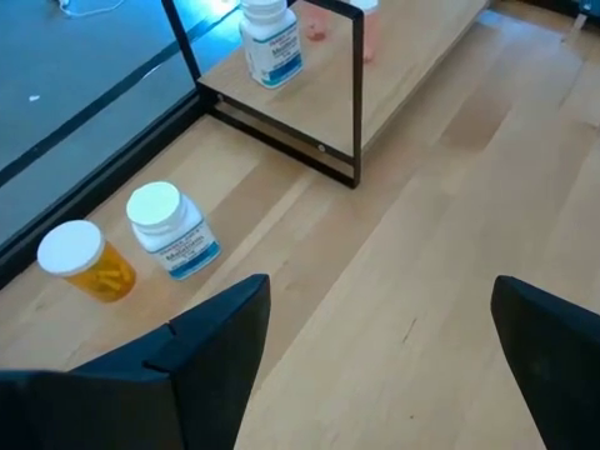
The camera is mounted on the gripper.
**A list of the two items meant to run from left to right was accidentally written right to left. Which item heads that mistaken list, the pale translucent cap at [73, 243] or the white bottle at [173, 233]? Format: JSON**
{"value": "the white bottle"}

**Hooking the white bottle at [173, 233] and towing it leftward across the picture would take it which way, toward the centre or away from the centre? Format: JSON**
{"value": "away from the centre"}

